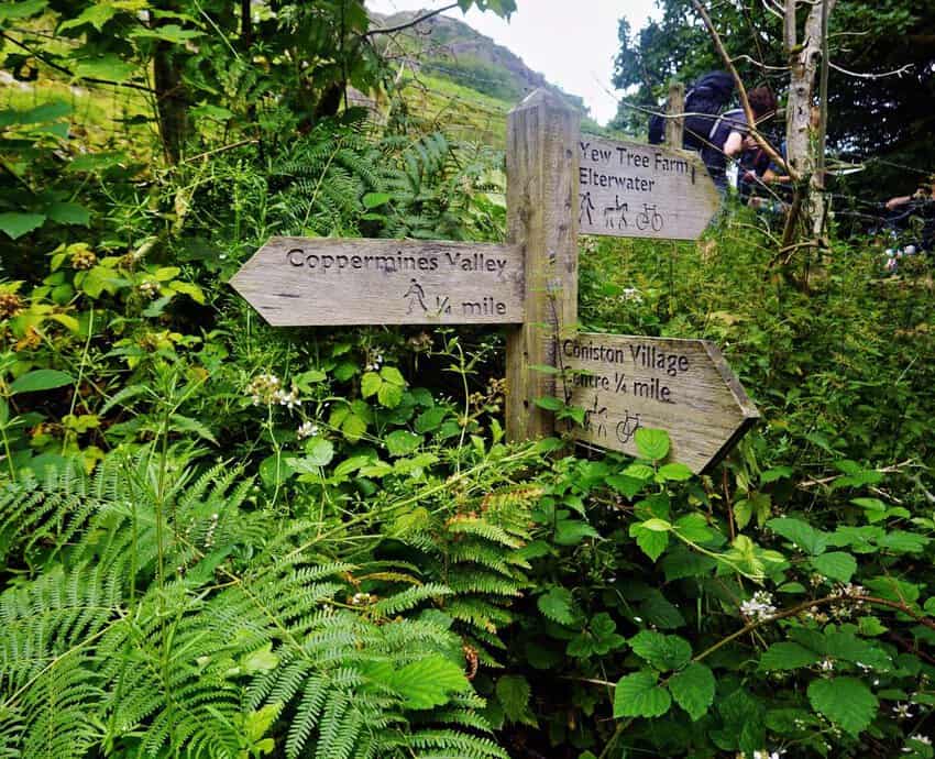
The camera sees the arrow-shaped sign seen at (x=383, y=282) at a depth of 4 ft.
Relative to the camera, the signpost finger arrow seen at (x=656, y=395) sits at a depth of 3 ft.
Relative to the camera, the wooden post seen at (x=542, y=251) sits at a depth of 4 ft.
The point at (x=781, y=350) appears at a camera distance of 4 ft.
